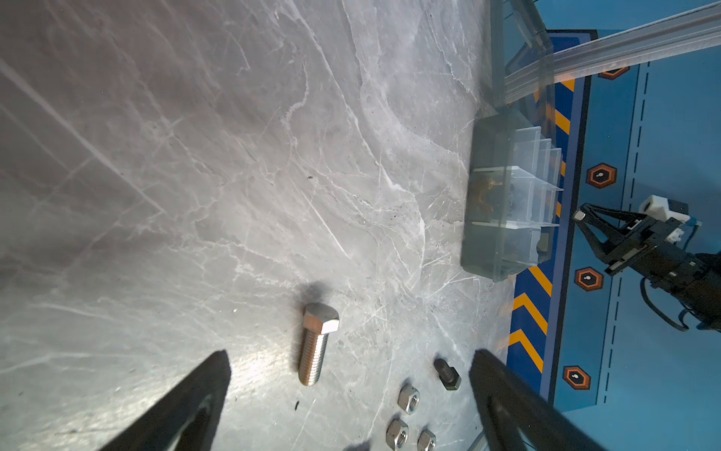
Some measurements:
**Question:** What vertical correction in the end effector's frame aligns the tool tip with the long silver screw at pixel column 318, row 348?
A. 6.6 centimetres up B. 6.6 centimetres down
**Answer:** B

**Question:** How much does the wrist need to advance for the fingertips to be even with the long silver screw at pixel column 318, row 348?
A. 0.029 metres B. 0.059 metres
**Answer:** B

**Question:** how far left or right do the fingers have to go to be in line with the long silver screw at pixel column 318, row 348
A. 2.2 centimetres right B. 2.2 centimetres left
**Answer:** B

